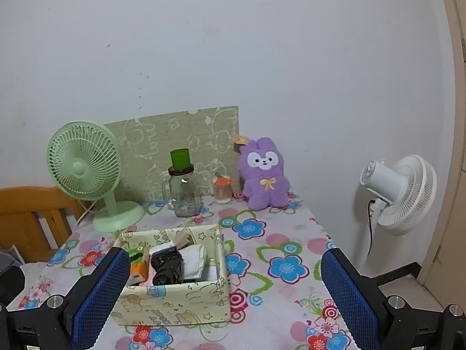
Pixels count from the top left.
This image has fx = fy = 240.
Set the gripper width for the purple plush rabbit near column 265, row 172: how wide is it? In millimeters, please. That'd be about 131 mm.
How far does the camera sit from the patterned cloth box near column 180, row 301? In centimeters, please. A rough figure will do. Looks like 31 cm.
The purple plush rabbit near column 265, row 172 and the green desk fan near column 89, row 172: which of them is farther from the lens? the purple plush rabbit
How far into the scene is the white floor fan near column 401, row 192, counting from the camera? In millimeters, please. It's 644 mm away.
